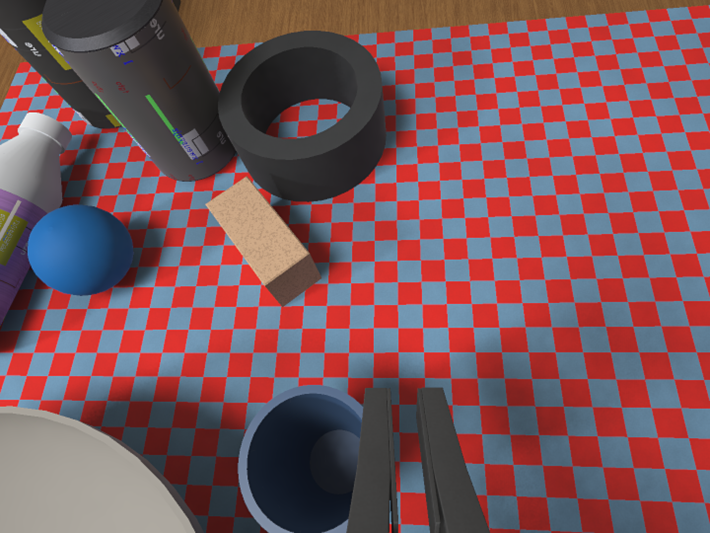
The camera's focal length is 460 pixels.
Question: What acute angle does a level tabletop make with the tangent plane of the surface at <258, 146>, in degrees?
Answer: 0

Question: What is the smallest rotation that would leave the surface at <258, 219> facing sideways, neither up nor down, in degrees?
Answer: 90

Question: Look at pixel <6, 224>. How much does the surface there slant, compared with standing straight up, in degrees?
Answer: 29

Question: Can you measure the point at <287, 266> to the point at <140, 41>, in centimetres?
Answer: 14

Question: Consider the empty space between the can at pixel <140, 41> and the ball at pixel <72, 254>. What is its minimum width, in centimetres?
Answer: 5

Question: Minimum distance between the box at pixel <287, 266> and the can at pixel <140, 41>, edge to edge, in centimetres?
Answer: 5

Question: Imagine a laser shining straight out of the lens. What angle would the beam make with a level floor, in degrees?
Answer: 66

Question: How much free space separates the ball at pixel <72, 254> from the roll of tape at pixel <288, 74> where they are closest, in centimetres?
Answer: 9

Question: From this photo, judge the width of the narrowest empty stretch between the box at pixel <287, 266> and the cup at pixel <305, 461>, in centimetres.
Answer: 7

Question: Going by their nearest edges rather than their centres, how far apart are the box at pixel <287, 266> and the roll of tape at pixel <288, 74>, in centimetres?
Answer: 1

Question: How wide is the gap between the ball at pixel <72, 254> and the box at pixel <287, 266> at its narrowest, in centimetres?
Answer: 6

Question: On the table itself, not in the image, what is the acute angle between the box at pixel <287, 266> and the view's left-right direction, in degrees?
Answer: 53

